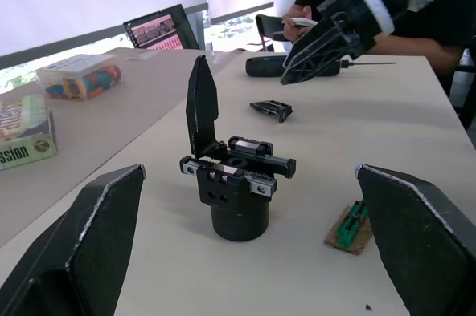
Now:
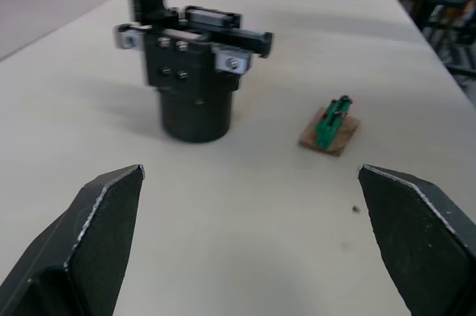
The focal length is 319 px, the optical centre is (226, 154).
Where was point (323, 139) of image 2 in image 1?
[343, 241]
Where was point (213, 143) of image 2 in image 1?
[253, 242]
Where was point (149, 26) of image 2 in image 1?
[204, 158]
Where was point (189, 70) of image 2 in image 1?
[229, 195]
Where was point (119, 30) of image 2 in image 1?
[183, 162]
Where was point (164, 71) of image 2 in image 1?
[213, 194]
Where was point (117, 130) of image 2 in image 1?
[179, 228]
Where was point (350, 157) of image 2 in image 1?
[370, 255]
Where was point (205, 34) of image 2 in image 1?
[243, 163]
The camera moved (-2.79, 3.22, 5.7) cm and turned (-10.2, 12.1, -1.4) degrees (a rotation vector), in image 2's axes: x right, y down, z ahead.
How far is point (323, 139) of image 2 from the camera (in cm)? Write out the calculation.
Match in image 1: (343, 241)
Lens distortion: small
Without the rotation = (343, 241) rotated by (10.2, -12.1, 1.4) degrees = (267, 181)
Disparity in x = 267 - 323 = -56 px
Pixels from centre = 267 - 226 = 41 px
Depth = (focal length * move right - pixels from centre * move ahead) / disparity = (319 * (-2.79) - 41 * 5.7) / (-56) = (-890.01 - 233.7) / (-56) = -1123.71 / (-56) = 20.1 cm
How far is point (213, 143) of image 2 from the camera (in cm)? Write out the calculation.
Match in image 1: (253, 242)
Lens distortion: small
Without the rotation = (253, 242) rotated by (10.2, -12.1, 1.4) degrees = (184, 183)
Disparity in y = 183 - 143 = 40 px
Pixels from centre = 183 - 154 = 29 px
Depth = (focal length * move down - pixels from centre * move ahead) / disparity = (319 * 3.22 - 29 * 5.7) / 40 = (1027.18 - 165.3) / 40 = 861.88 / 40 = 21.5 cm
